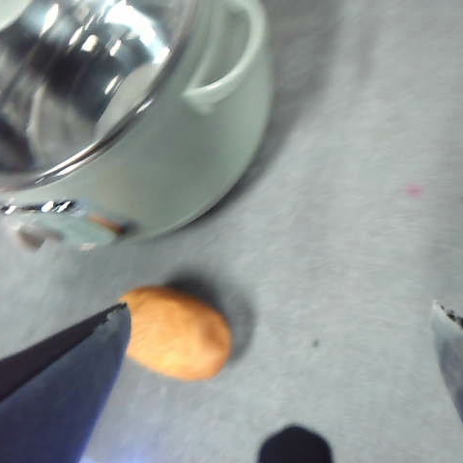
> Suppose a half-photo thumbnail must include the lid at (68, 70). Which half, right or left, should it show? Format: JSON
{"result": "left"}
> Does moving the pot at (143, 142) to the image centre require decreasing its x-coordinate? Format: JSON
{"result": "no"}
